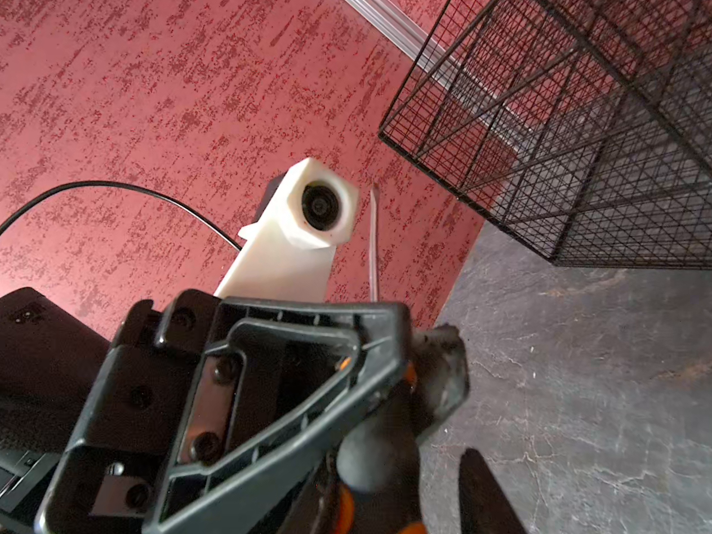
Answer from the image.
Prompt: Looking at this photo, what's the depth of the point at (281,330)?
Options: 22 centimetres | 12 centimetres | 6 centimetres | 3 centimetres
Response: 12 centimetres

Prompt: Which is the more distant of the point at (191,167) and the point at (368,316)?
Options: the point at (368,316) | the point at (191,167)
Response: the point at (191,167)

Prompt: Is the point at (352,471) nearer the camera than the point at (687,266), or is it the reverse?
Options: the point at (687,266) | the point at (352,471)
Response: the point at (352,471)

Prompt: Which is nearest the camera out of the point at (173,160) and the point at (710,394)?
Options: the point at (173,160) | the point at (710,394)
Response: the point at (710,394)

